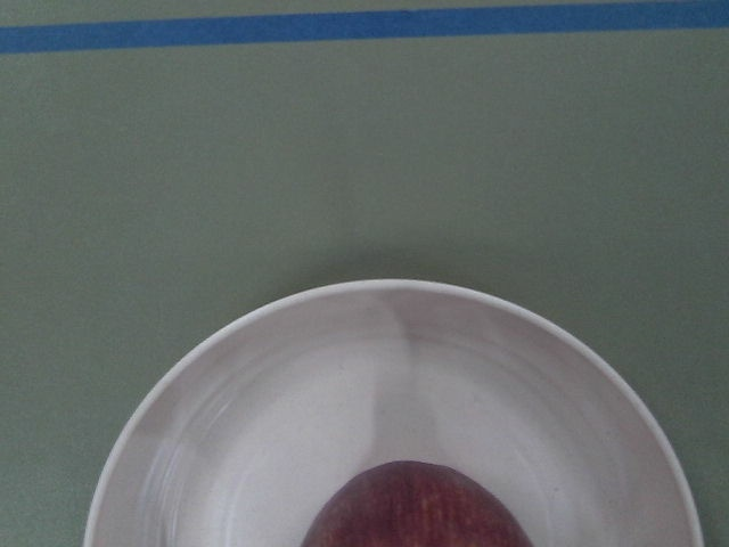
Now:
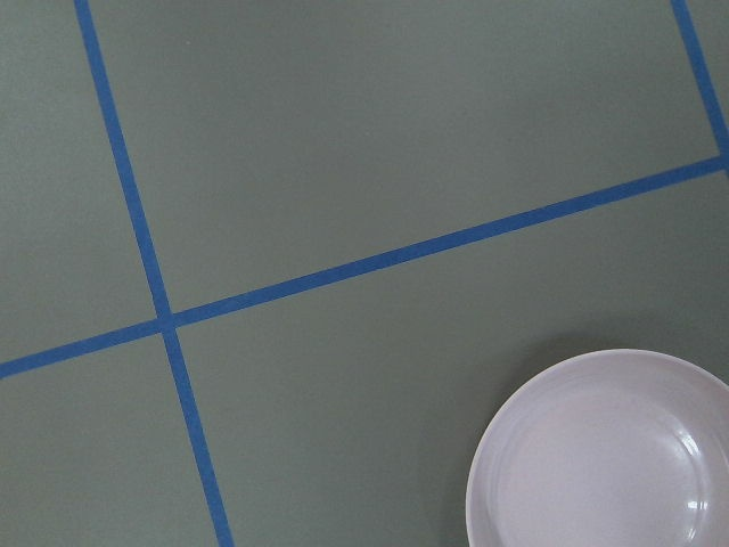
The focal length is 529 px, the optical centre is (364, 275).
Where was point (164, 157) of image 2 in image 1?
out of view
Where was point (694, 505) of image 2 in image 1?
out of view
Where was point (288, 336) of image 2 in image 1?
out of view
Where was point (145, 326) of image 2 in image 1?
out of view
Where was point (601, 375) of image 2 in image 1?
[425, 333]
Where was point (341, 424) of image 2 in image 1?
out of view
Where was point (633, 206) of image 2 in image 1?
[577, 48]
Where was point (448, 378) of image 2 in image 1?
[162, 275]
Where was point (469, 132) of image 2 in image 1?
out of view
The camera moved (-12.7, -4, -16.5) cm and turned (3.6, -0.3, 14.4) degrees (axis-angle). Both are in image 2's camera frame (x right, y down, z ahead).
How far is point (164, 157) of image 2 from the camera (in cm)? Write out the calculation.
Same point in image 1: out of view, so can't triangulate
Depth by eye ≈ 37.3 cm
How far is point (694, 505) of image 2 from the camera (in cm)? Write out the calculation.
Same point in image 1: out of view, so can't triangulate
Depth by eye ≈ 34.6 cm
